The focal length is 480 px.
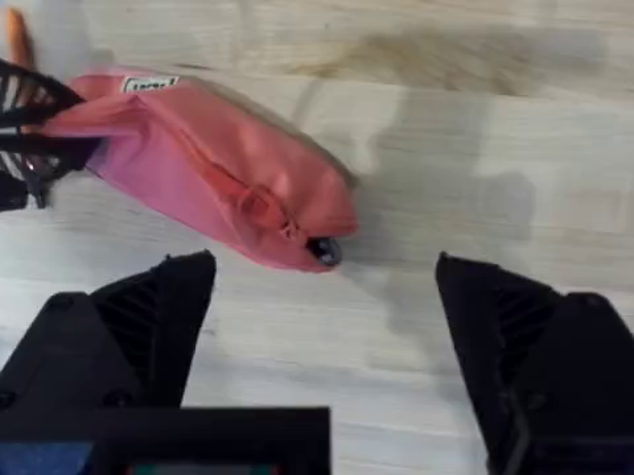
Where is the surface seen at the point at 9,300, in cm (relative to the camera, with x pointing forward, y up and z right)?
(41.6, -5.4, -26.2)

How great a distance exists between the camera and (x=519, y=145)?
34.9 cm

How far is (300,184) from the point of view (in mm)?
301

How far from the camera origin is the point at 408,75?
343 millimetres

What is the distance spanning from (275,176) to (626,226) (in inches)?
10.49

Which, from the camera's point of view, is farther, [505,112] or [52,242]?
[52,242]

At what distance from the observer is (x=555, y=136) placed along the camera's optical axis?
1.134 feet

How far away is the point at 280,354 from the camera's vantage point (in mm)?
409

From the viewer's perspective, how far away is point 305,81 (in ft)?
1.14

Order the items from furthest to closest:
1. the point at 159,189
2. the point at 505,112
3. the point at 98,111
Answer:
the point at 505,112 → the point at 159,189 → the point at 98,111

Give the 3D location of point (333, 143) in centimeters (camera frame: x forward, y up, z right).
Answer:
(35.9, 7.1, 1.2)

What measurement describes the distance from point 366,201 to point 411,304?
0.09 metres

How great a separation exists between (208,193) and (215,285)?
12.4 cm

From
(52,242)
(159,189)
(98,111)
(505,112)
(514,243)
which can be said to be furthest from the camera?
(52,242)

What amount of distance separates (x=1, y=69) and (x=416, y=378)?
358 mm

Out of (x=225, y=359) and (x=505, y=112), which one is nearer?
(x=505, y=112)

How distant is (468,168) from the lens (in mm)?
356

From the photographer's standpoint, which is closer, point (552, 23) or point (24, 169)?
point (24, 169)

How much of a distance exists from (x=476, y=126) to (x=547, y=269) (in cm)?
12.6

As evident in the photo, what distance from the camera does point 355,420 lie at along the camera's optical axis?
1.378ft

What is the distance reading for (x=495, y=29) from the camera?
33.0cm

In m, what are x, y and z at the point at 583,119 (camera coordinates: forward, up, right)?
(0.341, 0.084, 0.190)

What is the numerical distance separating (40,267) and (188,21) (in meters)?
0.23
